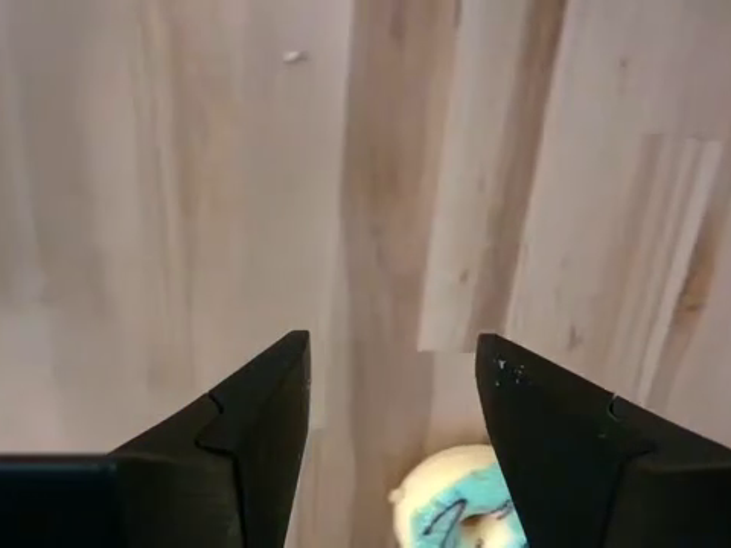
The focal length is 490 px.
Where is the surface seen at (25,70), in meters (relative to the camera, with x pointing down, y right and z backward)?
(-0.089, -0.150, -0.212)

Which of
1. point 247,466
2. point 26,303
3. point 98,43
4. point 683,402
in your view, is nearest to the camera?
point 247,466

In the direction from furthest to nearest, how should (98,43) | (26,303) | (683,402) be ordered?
(683,402), (26,303), (98,43)

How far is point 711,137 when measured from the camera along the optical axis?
0.238 m

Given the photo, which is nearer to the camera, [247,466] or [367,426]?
[247,466]

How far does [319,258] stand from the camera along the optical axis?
0.804ft

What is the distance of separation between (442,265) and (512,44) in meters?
0.105

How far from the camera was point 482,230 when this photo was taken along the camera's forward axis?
244 mm

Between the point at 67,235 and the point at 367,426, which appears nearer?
the point at 67,235

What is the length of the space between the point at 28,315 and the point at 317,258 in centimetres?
15.0

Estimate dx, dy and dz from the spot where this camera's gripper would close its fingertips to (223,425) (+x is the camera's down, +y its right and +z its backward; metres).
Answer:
(0.000, -0.026, 0.044)

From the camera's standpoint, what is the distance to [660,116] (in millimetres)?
234

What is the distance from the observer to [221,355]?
257 mm

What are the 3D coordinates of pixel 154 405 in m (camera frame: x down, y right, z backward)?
(0.071, -0.114, -0.262)

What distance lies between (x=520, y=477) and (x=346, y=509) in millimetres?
232

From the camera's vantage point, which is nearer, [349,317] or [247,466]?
[247,466]

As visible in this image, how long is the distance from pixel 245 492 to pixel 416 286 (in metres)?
0.194

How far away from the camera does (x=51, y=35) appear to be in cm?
20.9

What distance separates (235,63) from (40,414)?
0.692 ft

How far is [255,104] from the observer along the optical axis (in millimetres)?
222

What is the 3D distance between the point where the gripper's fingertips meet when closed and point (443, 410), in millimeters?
175

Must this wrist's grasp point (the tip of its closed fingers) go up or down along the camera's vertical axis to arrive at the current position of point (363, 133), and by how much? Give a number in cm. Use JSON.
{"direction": "up", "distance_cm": 8.5}

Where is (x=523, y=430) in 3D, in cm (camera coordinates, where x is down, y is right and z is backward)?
(2.7, 2.7, -8.4)

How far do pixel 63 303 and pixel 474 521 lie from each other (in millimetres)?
244

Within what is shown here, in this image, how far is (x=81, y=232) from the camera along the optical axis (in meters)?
0.234

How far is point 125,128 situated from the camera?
0.728 feet

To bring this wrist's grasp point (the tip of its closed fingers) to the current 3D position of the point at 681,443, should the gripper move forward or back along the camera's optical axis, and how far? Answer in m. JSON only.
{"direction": "back", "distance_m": 0.048}
